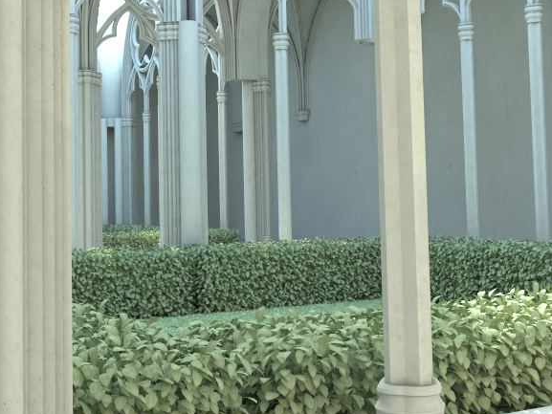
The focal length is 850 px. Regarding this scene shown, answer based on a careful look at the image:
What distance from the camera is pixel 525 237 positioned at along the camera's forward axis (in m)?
17.2

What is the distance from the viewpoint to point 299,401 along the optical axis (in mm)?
3470

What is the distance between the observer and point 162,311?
10708 mm

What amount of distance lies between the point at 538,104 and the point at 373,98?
1003cm

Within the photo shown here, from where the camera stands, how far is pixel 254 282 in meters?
11.3

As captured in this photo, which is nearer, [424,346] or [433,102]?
[424,346]

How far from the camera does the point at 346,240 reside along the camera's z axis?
1231cm

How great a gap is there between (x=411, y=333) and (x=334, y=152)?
19762 millimetres

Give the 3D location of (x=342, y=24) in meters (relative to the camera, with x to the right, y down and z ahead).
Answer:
(1.77, -4.84, 22.35)

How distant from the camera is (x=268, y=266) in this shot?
11527 millimetres

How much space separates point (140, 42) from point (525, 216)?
41.6ft

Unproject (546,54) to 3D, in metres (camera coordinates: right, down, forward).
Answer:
(5.23, -2.97, 16.60)

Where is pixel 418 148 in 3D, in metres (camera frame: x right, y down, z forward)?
(0.53, -0.22, 3.20)

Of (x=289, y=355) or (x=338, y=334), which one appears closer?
(x=289, y=355)

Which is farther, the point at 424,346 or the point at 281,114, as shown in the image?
the point at 281,114

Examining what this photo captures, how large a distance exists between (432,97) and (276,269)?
30.1 feet

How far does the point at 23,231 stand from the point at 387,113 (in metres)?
1.47

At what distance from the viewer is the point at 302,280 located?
1170cm

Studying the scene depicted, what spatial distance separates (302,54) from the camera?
23.7m

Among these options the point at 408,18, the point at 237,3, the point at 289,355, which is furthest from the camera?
the point at 237,3

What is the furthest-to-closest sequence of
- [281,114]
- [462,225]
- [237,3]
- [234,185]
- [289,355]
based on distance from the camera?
[234,185] → [462,225] → [237,3] → [281,114] → [289,355]

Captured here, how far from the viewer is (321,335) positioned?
377cm

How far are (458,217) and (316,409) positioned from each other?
1585cm
